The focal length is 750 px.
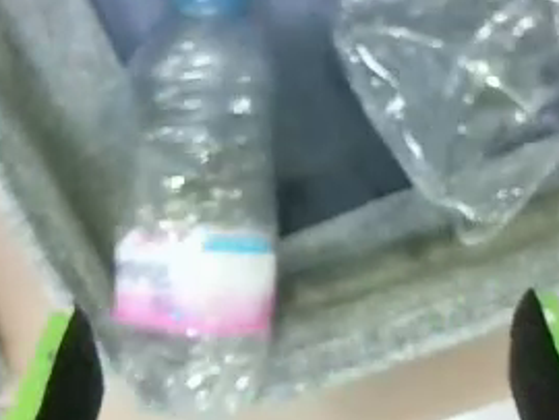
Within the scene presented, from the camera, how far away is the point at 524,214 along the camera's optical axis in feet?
1.042

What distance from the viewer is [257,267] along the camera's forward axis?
0.911ft

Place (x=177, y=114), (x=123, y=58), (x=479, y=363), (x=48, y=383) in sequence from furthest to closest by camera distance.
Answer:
(x=479, y=363) → (x=123, y=58) → (x=177, y=114) → (x=48, y=383)

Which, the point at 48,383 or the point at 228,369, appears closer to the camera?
the point at 48,383

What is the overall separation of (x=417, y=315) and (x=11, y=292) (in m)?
0.193

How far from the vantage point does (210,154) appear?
26.7 cm

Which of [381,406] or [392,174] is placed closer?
[392,174]

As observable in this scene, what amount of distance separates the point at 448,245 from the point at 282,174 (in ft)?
0.254

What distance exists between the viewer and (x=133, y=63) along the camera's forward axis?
299mm

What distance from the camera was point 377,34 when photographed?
0.279 meters

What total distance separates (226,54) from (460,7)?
0.307ft

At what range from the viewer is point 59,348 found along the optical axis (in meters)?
0.129

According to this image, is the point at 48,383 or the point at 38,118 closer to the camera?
the point at 48,383

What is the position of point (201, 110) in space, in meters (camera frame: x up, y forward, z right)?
(0.035, 0.267, -0.028)

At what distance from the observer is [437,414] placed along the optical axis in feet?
1.289

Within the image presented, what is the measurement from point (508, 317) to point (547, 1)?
128 millimetres

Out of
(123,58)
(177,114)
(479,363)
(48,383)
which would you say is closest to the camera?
(48,383)

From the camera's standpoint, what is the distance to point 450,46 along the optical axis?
0.285 metres

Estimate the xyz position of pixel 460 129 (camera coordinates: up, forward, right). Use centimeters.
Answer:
(3.2, 30.1, 7.4)

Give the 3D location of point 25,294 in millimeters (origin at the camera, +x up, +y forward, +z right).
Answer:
(-43, 352, -122)

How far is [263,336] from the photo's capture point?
0.289 meters

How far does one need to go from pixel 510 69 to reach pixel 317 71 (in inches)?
3.14

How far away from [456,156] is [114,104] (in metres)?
0.143
